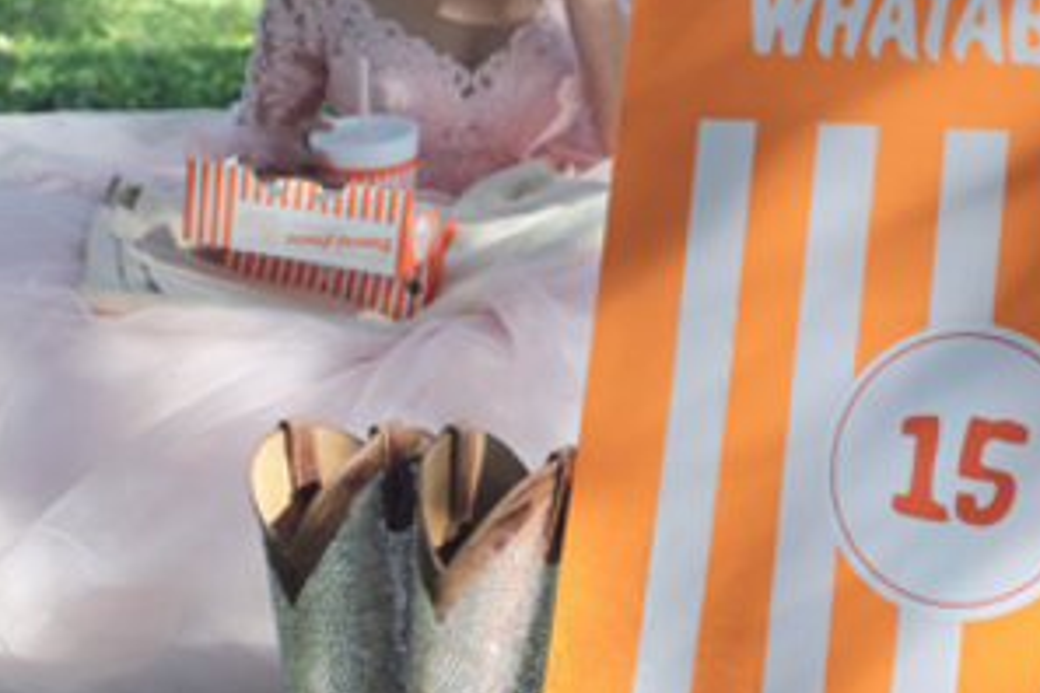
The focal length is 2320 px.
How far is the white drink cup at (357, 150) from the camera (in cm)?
330.9
